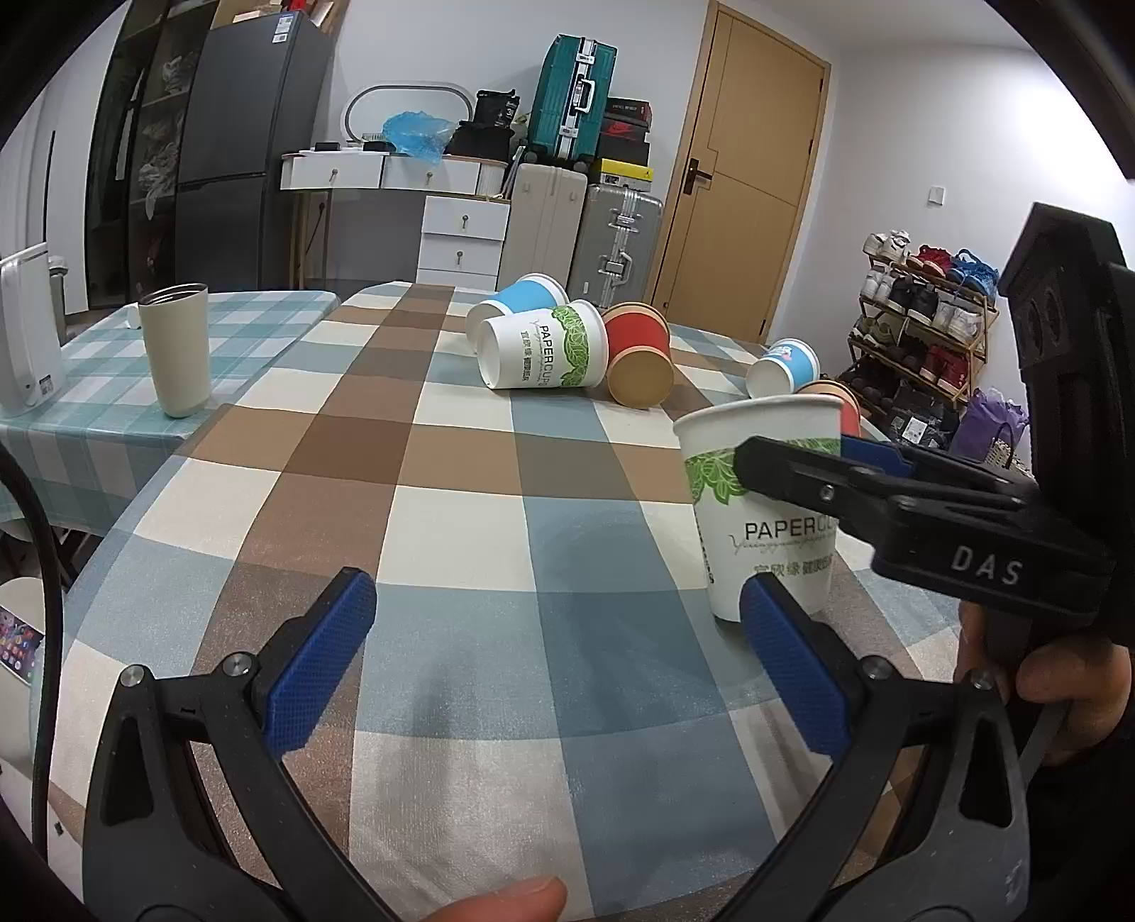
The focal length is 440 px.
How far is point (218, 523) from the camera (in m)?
0.174
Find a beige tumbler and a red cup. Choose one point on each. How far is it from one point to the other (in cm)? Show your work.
Beige tumbler: at (186, 395), depth ≈ 39.8 cm
Red cup: at (640, 369), depth ≈ 36.9 cm
Gap in the image plane ≈ 53.5 cm
Depth gap = 39.8 - 36.9 = 2.9 cm
Straight-line distance = sqrt(gap in the image plane^2 + depth gap^2) = sqrt(53.5^2 + 2.9^2) = 53.6 cm
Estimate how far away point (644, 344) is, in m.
0.374
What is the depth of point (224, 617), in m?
0.134
